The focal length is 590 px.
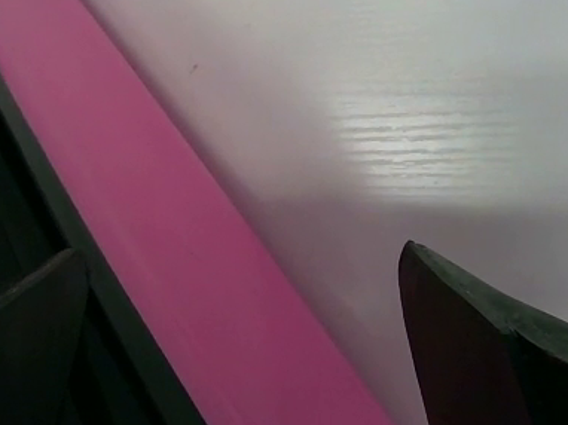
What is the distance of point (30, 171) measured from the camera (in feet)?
0.544

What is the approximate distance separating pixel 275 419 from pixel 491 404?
9.8cm

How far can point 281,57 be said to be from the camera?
0.868ft

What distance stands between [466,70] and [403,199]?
5.6cm

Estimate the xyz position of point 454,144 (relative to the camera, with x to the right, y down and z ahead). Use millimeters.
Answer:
(66, -26, 230)

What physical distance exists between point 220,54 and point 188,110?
0.033 metres

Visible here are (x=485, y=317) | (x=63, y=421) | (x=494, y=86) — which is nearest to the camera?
(x=485, y=317)

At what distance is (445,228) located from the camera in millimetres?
233

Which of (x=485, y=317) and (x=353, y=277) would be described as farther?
(x=353, y=277)

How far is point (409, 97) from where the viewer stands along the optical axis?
0.779 ft

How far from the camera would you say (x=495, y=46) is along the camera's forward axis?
0.724ft

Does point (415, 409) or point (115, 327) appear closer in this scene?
point (115, 327)

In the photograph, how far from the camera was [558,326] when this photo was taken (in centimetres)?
9.4

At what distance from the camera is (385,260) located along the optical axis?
24.6 centimetres

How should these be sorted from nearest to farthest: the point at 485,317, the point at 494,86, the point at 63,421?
the point at 485,317
the point at 63,421
the point at 494,86

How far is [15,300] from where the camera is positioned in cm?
10.4

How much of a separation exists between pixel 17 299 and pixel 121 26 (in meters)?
0.241

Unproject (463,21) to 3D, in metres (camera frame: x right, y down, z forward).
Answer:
(0.069, -0.074, 0.226)

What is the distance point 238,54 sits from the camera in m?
0.276

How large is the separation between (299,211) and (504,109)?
0.095 metres

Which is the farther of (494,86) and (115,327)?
(494,86)

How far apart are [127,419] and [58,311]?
1.22 inches

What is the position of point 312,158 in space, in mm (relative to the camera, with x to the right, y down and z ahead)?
(13, -24, 260)
